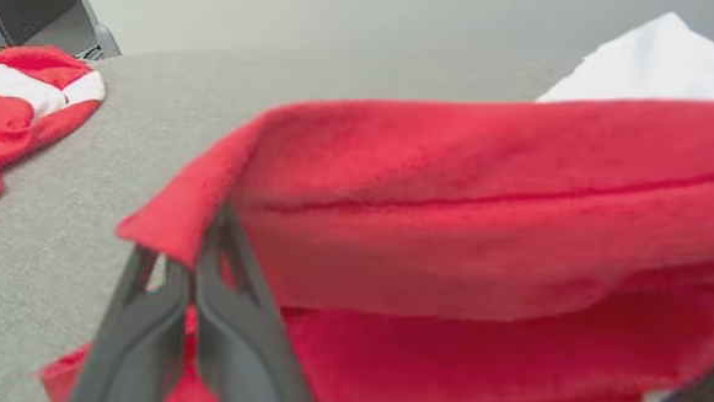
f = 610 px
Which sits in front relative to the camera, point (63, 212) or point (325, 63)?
Pretty sure it's point (63, 212).

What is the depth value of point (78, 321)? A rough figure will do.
That's 23 cm.

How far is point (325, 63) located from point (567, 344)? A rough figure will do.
Approximately 28 cm.

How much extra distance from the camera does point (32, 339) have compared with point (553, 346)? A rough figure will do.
6 cm behind.

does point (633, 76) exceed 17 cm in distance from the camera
Yes.

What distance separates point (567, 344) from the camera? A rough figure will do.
I'd estimate 16 cm.

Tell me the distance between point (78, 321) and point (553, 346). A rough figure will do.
About 17 cm, straight-line.

